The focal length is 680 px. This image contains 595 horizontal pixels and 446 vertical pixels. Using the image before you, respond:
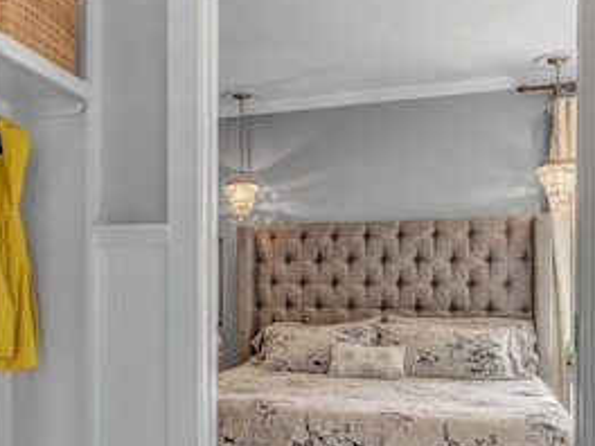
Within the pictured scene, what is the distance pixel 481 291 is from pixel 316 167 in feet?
4.74

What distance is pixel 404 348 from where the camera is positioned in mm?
4344

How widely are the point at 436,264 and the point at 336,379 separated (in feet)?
4.14

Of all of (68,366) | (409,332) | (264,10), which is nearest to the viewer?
(68,366)

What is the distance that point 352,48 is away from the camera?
426 centimetres

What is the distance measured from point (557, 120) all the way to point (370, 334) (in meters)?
1.80

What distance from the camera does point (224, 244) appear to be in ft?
17.1

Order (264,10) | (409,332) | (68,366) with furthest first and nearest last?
(409,332)
(264,10)
(68,366)

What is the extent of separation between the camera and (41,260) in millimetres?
1844

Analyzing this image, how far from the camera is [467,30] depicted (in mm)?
4070

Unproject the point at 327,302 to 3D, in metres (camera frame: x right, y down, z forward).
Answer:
(0.19, 0.58, 4.98)

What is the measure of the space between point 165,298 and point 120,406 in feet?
1.07

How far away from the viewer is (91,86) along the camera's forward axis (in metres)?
1.85

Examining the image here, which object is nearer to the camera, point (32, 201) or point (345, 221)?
point (32, 201)

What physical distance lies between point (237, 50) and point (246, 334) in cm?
205

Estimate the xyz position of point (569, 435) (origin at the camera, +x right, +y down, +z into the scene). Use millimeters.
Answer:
(1056, 857, 2871)

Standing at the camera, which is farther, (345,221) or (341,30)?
(345,221)

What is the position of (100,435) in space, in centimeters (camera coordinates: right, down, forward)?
(-54, 59, 178)

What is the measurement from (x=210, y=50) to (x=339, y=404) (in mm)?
1844

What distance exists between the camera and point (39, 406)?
71.4 inches

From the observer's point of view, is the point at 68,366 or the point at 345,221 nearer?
the point at 68,366

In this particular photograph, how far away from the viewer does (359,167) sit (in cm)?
514

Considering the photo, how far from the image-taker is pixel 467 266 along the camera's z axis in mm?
4856
